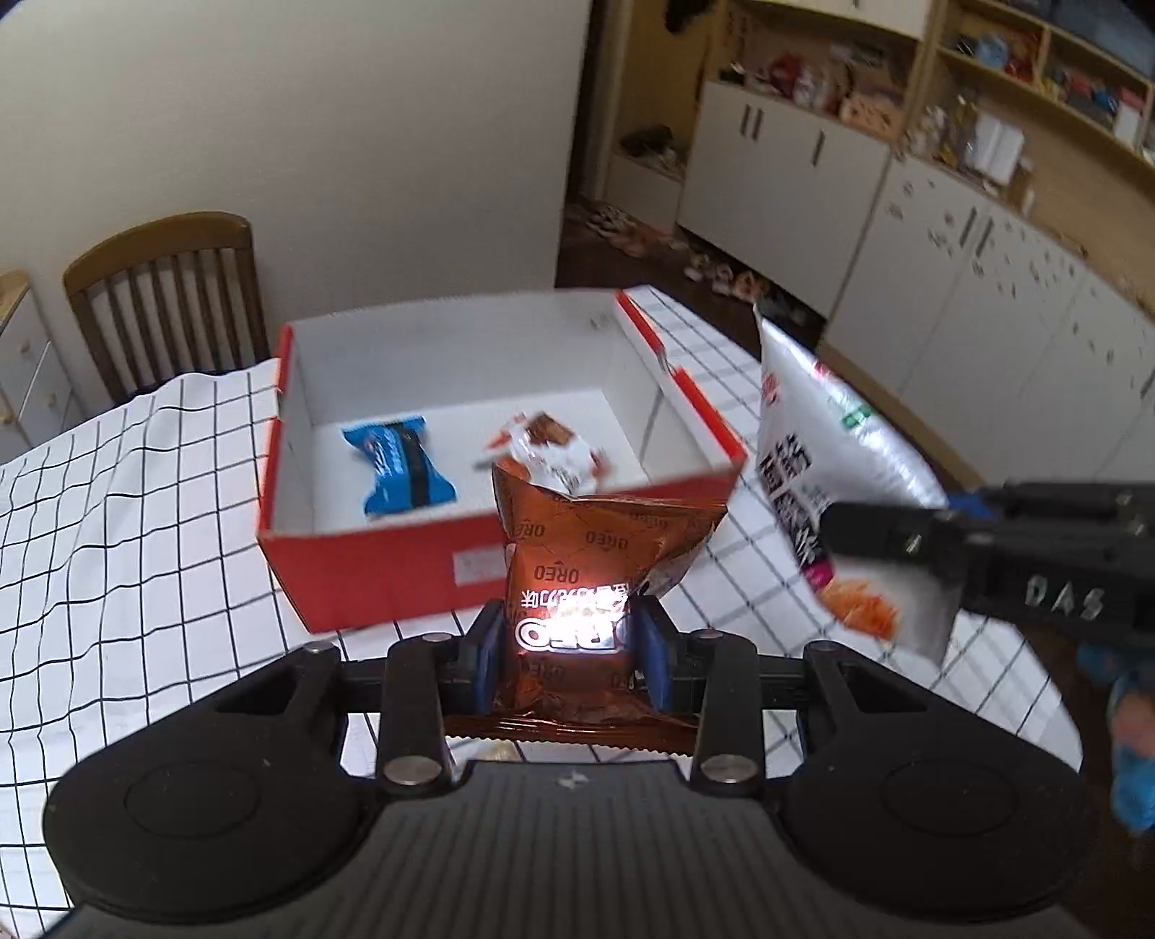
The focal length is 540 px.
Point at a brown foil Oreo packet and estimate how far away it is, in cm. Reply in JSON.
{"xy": [579, 555], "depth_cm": 13.9}
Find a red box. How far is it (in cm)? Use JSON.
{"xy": [467, 363], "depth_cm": 44.2}
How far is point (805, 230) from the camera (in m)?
1.870
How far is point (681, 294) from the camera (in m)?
2.314
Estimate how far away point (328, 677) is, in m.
0.082
